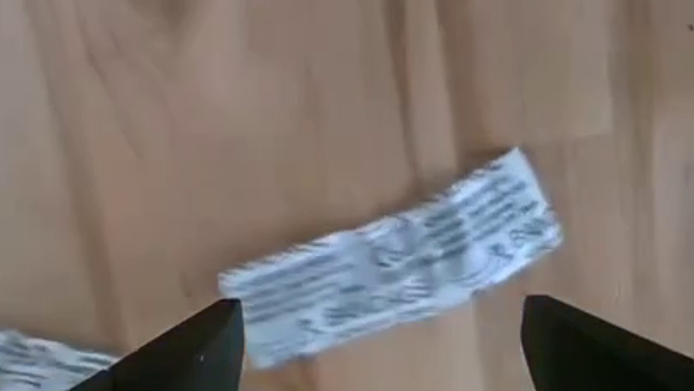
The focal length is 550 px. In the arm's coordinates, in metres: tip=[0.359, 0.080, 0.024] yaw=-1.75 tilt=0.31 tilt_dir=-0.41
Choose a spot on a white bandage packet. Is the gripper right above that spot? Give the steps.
White bandage packet: at (384, 274)
Where the gripper would land: (372, 287)
Offset right in the image ≈ 0.002 m
Offset up in the image ≈ 0.003 m
Image right, in the arm's axes = (cos(yaw), sin(yaw)) = (cos(-1.75), sin(-1.75)) = (-0.178, -0.984)
Image up, in the arm's axes = (-sin(yaw), cos(yaw)) = (0.984, -0.178)
Move = offset right × image right + offset up × image up = 0.002 × (-0.178, -0.984) + 0.003 × (0.984, -0.178) = (0.003, -0.003) m
Goal = tip + move = (0.359, 0.080) + (0.003, -0.003) = (0.362, 0.077) m
Length of the move = √(0.003² + (-0.003)²) = 0.004 m
Lined up (within 0.02 m)? 0.004 < 0.02, so yes
